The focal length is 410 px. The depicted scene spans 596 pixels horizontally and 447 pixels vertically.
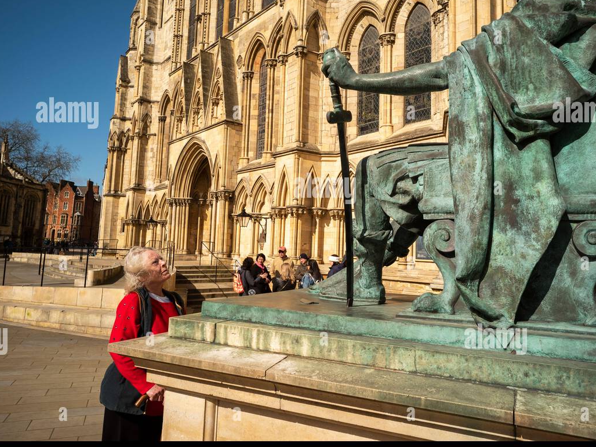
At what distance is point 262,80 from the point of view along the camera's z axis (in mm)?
19305

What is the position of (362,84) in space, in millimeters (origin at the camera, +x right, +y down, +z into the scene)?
(340, -728, 2091)

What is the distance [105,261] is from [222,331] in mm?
21849

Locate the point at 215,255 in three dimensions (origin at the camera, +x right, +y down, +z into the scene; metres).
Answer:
(-3.70, 1.47, 18.79)

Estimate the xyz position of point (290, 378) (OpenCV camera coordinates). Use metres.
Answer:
(-0.03, 0.62, 1.65)

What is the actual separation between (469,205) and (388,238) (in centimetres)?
69

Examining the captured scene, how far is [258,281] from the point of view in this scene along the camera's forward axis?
310 inches

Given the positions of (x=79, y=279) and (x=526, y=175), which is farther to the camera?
(x=79, y=279)

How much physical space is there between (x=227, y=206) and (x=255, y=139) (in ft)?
11.4

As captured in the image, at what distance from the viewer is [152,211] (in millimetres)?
27648

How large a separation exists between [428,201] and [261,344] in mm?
1097

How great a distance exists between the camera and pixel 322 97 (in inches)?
625

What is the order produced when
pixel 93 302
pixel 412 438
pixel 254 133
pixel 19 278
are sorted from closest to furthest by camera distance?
pixel 412 438, pixel 93 302, pixel 19 278, pixel 254 133

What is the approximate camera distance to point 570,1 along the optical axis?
67.0 inches

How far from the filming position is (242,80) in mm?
19825

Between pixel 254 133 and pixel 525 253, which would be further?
pixel 254 133

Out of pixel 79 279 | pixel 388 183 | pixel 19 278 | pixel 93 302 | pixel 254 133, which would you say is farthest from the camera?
pixel 254 133

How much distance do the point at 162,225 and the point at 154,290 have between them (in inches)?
931

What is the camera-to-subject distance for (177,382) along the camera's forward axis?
206 centimetres

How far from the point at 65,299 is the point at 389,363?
9.42 m

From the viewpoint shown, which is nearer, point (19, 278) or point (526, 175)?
point (526, 175)

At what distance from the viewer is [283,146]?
50.9 feet

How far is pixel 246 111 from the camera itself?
19497 mm
